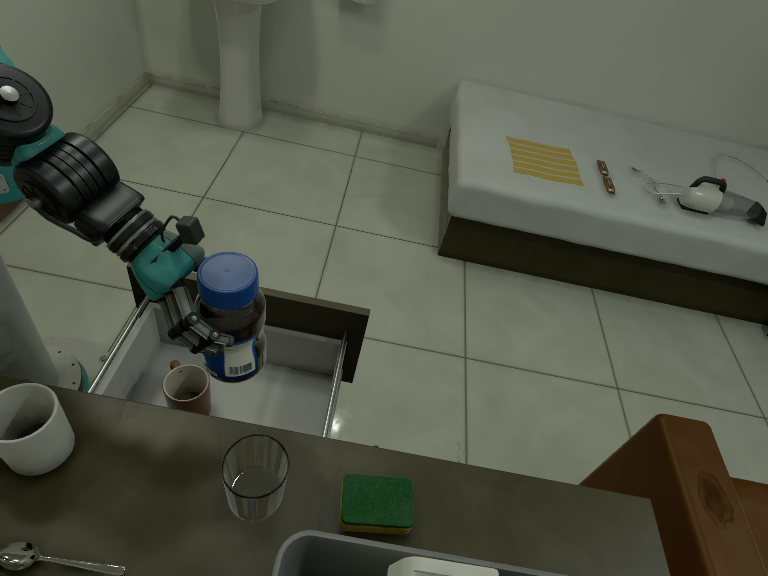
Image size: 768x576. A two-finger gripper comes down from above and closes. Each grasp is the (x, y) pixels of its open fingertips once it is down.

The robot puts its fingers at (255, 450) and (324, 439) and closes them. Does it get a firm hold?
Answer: No

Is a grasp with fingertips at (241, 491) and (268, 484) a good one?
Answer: No

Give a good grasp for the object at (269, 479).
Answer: [[220, 497], [290, 491]]

